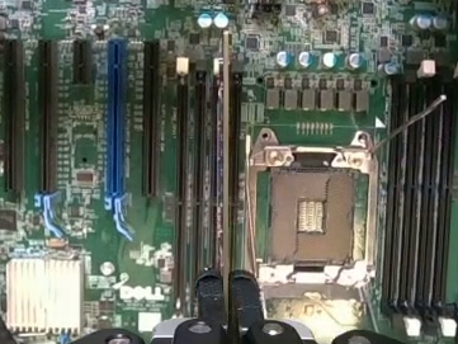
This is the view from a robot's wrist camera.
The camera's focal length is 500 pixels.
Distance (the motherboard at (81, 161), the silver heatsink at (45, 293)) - 8.1 cm
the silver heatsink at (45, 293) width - 4.7 cm
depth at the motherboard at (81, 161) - 30.0 cm
